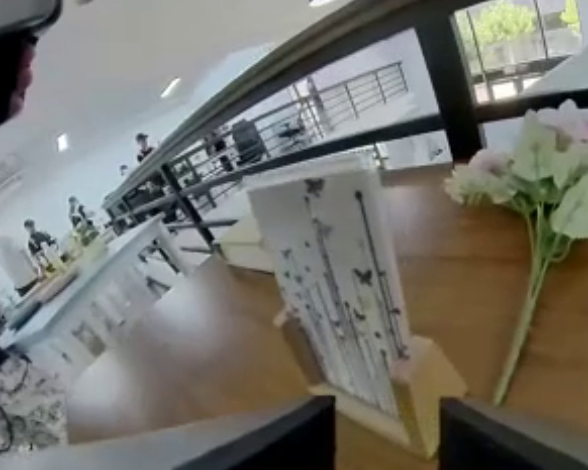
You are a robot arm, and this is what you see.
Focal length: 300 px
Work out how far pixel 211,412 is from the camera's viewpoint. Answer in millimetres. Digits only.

239

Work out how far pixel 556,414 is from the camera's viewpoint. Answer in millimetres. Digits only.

93

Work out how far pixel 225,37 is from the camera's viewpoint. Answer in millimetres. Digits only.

4644

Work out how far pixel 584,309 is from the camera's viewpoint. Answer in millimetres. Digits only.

121

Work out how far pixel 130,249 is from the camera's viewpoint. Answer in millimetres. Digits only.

1324

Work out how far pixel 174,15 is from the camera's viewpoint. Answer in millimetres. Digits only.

4207

